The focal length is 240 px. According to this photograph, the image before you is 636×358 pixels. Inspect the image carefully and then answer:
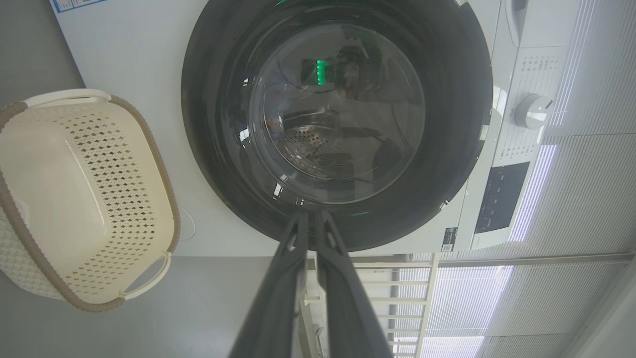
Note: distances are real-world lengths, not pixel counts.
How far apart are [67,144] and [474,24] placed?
2.029ft

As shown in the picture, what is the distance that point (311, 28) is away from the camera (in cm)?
34.6

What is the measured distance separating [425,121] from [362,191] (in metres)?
0.16

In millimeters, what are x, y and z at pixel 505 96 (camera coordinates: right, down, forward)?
(289, -120, 364)

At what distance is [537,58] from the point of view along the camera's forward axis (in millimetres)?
340

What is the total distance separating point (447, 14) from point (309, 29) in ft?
0.60

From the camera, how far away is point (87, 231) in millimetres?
387

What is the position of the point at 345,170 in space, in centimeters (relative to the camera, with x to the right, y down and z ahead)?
(5.0, -0.5, 44.6)

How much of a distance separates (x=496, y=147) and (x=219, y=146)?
1.529 feet

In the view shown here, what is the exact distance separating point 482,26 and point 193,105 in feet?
1.45

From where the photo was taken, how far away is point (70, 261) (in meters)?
0.34

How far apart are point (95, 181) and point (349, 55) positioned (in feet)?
1.59

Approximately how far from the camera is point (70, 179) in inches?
14.69

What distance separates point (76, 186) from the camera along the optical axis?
38.2 cm

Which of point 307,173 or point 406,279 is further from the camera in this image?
point 406,279

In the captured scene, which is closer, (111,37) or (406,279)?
(111,37)

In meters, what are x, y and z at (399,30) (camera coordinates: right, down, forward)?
(0.111, -0.195, 0.324)

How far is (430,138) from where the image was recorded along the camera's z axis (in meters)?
0.38

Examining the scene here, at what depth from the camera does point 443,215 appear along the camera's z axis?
18.39 inches

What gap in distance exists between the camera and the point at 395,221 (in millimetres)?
434
